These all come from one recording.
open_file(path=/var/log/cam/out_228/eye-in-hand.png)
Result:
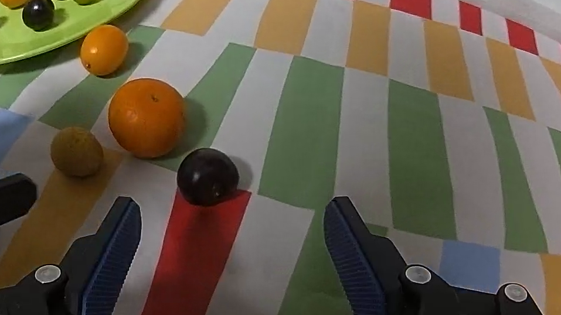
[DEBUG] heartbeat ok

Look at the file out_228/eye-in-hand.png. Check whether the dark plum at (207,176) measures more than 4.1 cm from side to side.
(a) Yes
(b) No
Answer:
(b)
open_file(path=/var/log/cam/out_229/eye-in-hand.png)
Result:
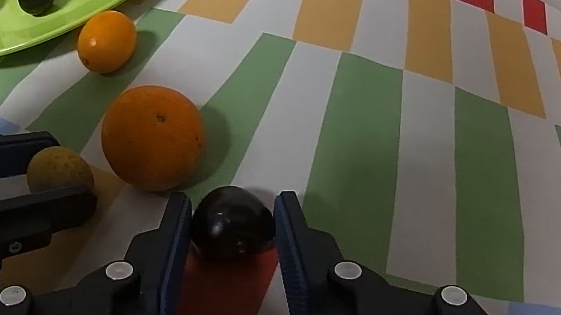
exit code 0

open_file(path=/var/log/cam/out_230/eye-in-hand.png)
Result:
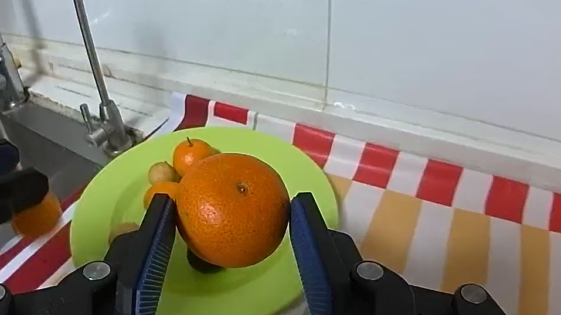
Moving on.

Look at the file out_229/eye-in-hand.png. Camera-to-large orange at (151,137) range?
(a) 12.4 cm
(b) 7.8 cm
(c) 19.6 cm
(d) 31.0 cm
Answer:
(a)
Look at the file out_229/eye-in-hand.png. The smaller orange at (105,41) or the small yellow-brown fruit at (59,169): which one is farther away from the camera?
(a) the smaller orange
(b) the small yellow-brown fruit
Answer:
(a)
